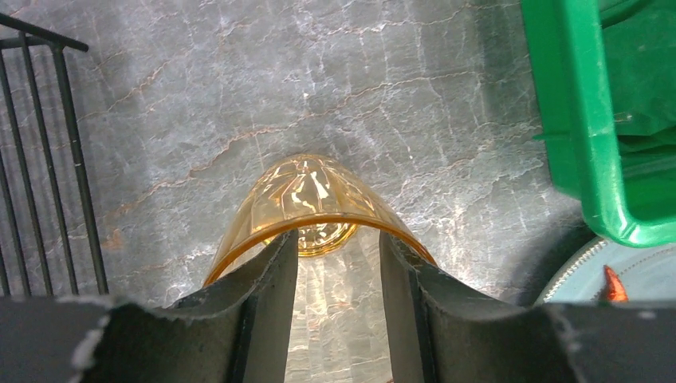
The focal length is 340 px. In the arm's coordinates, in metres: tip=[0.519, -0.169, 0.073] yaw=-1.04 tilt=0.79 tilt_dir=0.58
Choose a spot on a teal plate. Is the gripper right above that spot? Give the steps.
Teal plate: at (644, 266)
Going straight down, the gripper lands at: (344, 216)
Offset right in the picture ≈ 0.166 m
Offset up in the picture ≈ -0.026 m
Picture right, in the arm's axes = (cos(yaw), sin(yaw)) = (cos(-1.04), sin(-1.04)) = (0.506, -0.862)
Picture up, in the arm's axes = (-sin(yaw), cos(yaw)) = (0.862, 0.506)
Move = offset right × picture right + offset up × picture up = 0.166 × (0.506, -0.862) + (-0.026) × (0.862, 0.506) = (0.062, -0.156) m
Target = tip + move = (0.519, -0.169) + (0.062, -0.156) = (0.581, -0.325) m
Length of the move = √(0.062² + (-0.156)²) = 0.168 m
Lined up (within 0.02 m)? 0.168 ≥ 0.02, so no
